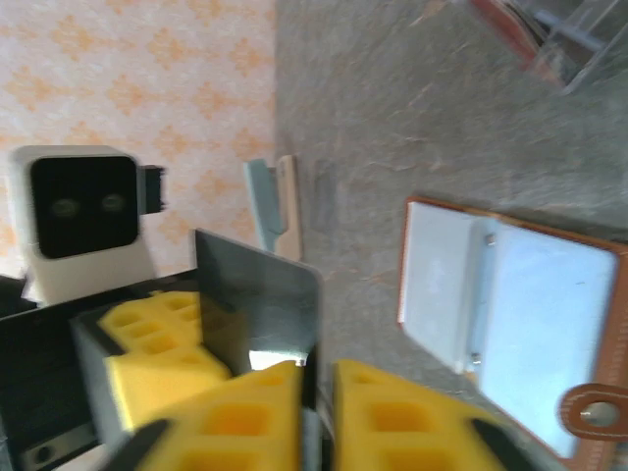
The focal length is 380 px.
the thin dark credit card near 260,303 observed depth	0.099 metres
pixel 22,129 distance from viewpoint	0.540 metres
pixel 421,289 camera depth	0.261 metres
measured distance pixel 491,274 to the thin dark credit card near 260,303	0.149 metres
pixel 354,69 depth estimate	0.350 metres
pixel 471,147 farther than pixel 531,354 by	0.043 metres
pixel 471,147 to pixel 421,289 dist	0.098 metres
